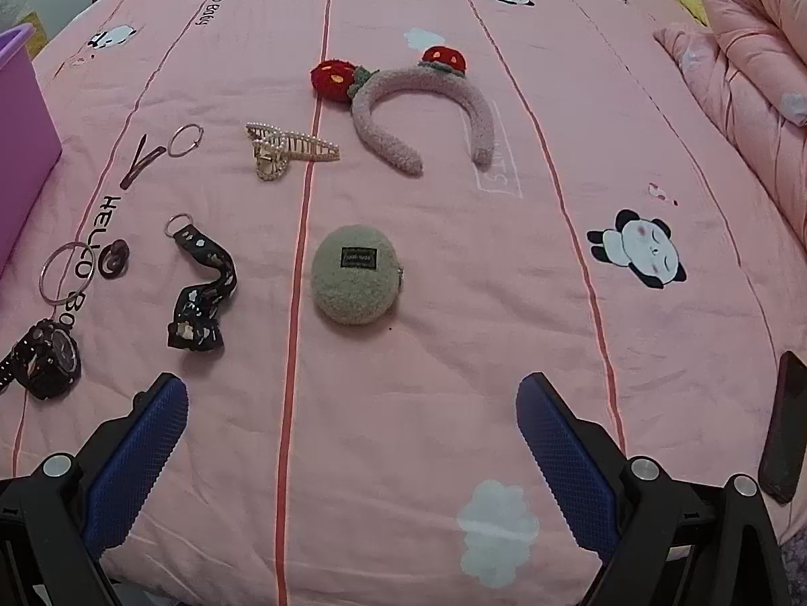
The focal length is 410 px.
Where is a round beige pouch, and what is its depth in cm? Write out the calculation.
Position in the image: (357, 282)
Edge pixels: (356, 224), (356, 326)
Apparent size = 326 - 224 = 102 px
Real size ≈ 7.4 cm
Depth = focal length · real size / apparent size = 410 · 7.4 / 102 = 29.7 cm
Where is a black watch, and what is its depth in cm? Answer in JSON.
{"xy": [41, 356], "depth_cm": 25.6}
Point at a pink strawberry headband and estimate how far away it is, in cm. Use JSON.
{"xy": [418, 79], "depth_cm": 43.8}
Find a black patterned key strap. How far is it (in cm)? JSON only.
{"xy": [203, 296], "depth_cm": 30.3}
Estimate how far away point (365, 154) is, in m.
0.398
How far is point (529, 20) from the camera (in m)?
0.574
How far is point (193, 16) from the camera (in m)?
0.603
